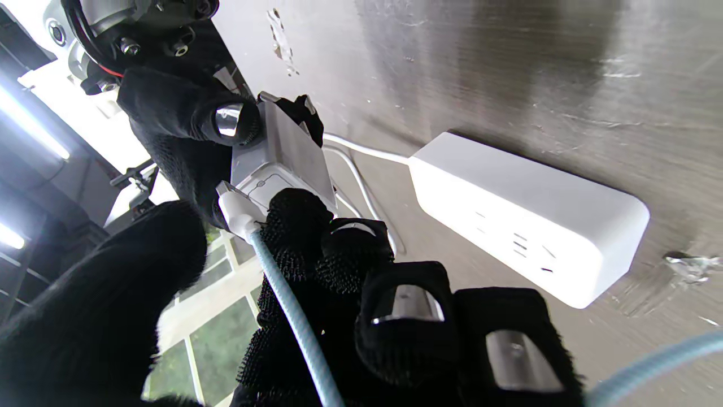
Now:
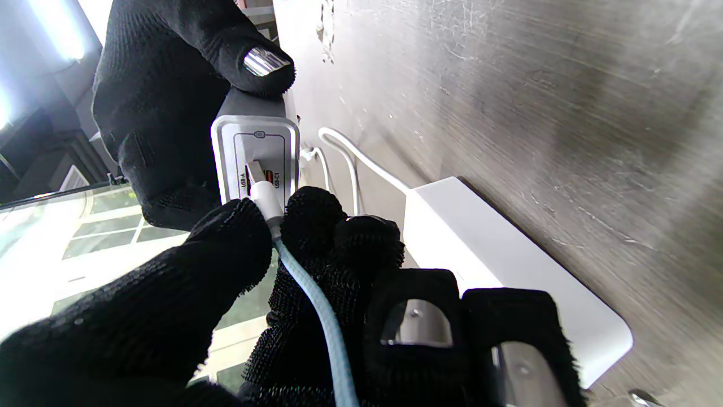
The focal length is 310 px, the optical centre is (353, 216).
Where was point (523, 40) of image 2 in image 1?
out of view
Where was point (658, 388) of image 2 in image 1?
[685, 243]
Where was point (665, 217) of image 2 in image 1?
[632, 93]
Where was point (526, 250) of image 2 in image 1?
[529, 170]
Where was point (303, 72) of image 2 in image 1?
[275, 92]
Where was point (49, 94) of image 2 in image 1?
[51, 199]
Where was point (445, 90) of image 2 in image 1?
[409, 58]
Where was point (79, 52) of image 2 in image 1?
[65, 153]
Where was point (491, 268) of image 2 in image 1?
[500, 195]
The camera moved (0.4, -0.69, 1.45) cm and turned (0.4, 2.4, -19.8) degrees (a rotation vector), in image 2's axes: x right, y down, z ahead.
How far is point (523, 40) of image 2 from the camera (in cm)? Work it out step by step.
Same point in image 1: out of view, so can't triangulate
Estimated depth ≈ 11.9 cm
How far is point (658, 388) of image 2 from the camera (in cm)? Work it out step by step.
Same point in image 1: (685, 243)
Lens distortion: too large to triangulate
Estimated depth ≈ 9.9 cm
